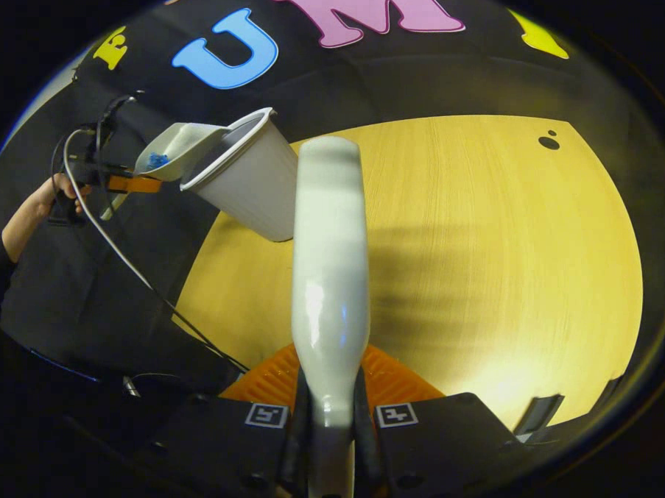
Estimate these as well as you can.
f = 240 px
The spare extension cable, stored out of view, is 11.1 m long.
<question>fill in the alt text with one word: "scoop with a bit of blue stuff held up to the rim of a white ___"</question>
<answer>bin</answer>
<question>Is the bin at pixel (252, 181) at a shallower depth than the point at (412, 368)?</question>
<answer>No</answer>
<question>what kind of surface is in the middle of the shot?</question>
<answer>light wood tabletop</answer>
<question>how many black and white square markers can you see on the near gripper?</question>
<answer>two</answer>
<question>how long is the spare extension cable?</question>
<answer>11.1 m</answer>
